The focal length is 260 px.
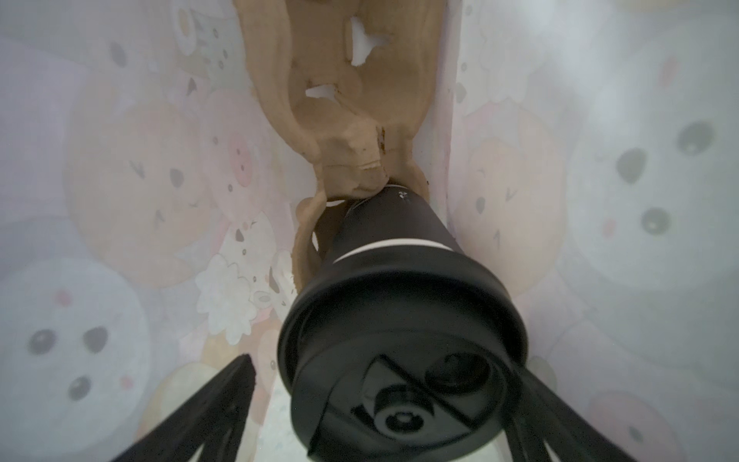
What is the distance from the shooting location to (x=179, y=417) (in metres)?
0.071

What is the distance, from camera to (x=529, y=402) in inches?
2.84

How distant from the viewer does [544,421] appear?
65 mm

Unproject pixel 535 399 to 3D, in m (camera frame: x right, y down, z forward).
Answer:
(0.044, 0.045, 0.069)

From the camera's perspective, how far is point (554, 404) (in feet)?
0.218

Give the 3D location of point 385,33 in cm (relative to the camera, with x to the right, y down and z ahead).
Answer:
(0.8, -10.8, 15.9)

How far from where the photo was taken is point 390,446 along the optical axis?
8.2 centimetres

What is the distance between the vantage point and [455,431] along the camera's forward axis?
0.079 m

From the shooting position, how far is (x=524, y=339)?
0.265 feet

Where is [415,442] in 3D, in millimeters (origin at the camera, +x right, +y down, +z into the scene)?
(13, 65, 81)

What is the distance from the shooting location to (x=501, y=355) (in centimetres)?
7.0

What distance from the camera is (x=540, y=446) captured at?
75mm
